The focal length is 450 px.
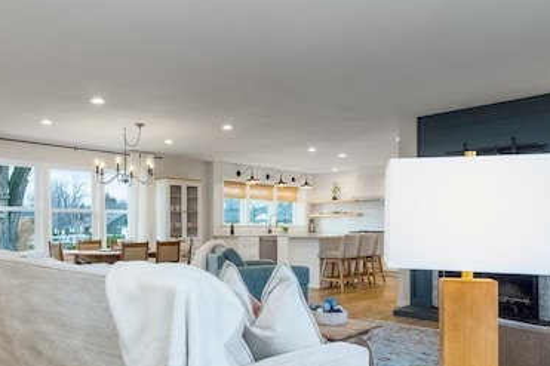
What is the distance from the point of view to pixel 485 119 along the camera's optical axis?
5.48 metres

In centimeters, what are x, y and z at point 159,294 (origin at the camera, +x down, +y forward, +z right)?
(30, 116, -31)

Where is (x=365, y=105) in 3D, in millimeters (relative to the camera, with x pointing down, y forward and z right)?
(-803, 5232, 927)

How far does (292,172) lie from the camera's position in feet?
36.8

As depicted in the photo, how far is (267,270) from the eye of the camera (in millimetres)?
3822

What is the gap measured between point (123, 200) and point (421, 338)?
5.18m

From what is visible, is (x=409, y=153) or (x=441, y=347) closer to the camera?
(x=441, y=347)

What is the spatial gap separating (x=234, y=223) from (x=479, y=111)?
545 cm

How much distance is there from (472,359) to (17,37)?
317cm

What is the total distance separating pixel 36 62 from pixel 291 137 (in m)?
4.01

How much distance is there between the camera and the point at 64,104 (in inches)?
180

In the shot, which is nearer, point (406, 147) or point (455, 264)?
point (455, 264)

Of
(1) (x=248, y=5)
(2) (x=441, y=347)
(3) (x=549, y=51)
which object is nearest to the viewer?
(2) (x=441, y=347)

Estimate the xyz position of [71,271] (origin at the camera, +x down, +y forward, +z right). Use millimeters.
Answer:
(334, 1593, -766)

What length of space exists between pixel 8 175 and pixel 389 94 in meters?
5.21

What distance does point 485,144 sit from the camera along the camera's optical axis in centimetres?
549

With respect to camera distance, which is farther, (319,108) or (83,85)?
(319,108)

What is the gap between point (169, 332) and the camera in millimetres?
1093

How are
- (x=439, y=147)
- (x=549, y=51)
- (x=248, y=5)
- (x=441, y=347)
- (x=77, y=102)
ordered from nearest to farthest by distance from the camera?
(x=441, y=347), (x=248, y=5), (x=549, y=51), (x=77, y=102), (x=439, y=147)

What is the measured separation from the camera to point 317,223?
11815mm

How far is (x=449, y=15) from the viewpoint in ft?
10.1

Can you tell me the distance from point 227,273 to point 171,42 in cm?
202

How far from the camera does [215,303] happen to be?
1.17 metres
